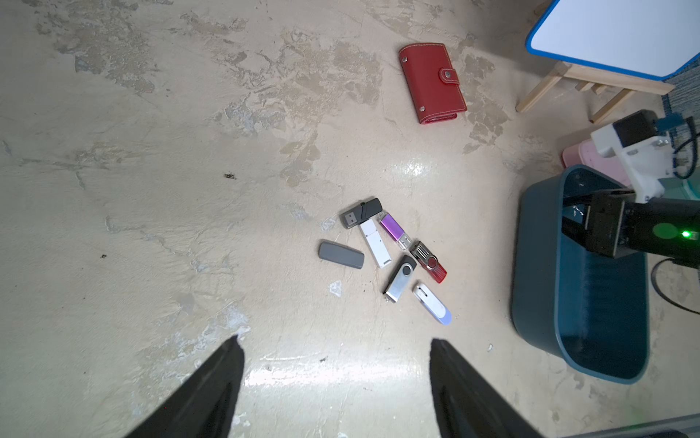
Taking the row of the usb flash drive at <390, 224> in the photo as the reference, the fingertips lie below it.
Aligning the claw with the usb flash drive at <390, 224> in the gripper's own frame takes 6.1 cm to the right and 6.2 cm down.
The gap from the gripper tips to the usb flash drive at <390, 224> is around 22.4 cm.
